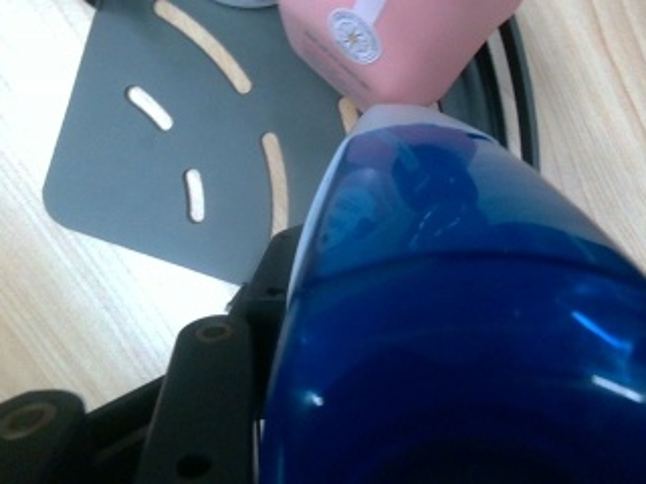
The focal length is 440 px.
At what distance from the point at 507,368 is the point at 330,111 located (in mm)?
172

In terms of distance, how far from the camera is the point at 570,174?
0.710 ft

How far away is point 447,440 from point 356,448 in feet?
0.042

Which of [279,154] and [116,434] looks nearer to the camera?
[116,434]

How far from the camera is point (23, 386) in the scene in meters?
0.229

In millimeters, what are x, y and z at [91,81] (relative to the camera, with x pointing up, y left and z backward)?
(74, 107, -208)

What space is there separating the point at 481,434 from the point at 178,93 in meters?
0.199

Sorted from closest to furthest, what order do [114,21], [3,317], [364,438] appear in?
[364,438], [114,21], [3,317]

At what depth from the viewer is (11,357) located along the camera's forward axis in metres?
0.227

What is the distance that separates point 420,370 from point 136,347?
0.202 metres

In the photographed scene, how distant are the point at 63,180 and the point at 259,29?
117mm

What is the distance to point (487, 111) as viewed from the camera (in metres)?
0.207

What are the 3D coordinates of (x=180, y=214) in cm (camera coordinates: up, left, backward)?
(1.3, 6.9, -21.7)

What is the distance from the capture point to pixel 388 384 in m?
0.061

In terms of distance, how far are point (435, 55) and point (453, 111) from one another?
0.093 m

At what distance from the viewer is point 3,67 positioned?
0.683 ft

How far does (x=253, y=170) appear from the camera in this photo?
0.703 feet

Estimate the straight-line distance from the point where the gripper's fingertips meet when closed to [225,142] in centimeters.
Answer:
13.0

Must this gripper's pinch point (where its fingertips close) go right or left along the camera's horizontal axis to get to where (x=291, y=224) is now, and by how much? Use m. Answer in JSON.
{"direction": "left", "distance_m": 0.031}

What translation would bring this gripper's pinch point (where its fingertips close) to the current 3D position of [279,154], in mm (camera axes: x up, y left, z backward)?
(49, 36, -102)

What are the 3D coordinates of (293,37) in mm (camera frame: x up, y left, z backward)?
(80, 11, -171)

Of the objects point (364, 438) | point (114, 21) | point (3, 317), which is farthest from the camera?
point (3, 317)

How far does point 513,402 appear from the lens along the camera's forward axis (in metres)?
0.059

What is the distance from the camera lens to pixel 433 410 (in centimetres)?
6.0

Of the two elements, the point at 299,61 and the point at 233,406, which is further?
the point at 299,61

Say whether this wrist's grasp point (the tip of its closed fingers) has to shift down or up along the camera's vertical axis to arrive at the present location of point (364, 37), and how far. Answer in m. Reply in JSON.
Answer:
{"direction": "up", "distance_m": 0.064}
